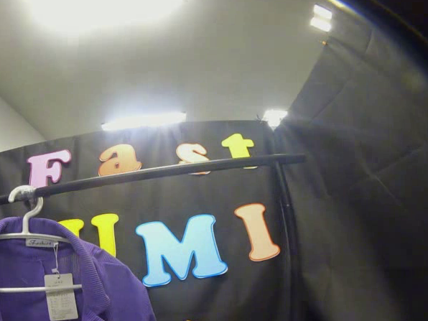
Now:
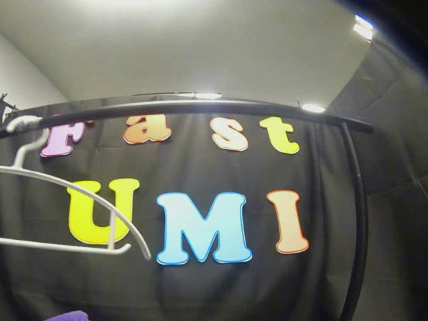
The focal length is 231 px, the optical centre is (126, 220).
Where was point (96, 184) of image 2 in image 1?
[79, 222]
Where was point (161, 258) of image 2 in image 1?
[146, 281]
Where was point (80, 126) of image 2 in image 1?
[57, 166]
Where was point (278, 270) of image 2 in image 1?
[254, 276]
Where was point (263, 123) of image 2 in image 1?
[224, 142]
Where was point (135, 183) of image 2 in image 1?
[114, 217]
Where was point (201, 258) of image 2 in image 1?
[182, 276]
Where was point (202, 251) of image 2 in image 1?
[182, 270]
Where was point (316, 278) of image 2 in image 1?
[292, 278]
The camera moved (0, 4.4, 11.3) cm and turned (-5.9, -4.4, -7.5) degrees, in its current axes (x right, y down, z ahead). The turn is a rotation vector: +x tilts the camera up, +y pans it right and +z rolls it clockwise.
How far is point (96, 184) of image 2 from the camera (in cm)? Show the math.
Match in image 1: (79, 222)
Lens distortion: too large to triangulate
Estimated depth ≈ 96.1 cm
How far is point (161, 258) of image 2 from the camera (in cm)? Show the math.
Match in image 1: (146, 281)
Lens distortion: too large to triangulate
Estimated depth ≈ 81.5 cm
